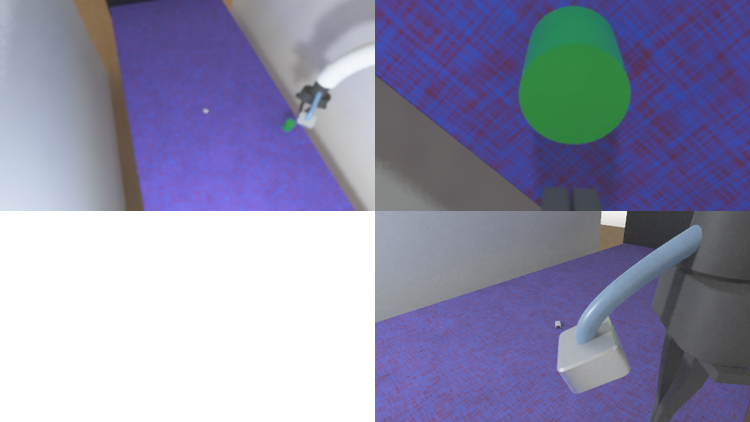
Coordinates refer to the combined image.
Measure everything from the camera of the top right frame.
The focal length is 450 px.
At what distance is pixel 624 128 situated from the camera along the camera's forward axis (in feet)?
0.673

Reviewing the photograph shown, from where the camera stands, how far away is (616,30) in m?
0.186

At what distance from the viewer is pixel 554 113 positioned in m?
0.151

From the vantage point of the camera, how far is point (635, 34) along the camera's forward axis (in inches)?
7.34

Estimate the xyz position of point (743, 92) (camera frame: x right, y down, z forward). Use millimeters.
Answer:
(75, -5, 198)

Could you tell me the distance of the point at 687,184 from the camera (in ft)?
0.717

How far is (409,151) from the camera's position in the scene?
0.407 m

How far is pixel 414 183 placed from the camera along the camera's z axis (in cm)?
38.4

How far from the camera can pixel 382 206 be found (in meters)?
0.339

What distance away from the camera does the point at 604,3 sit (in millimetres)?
181
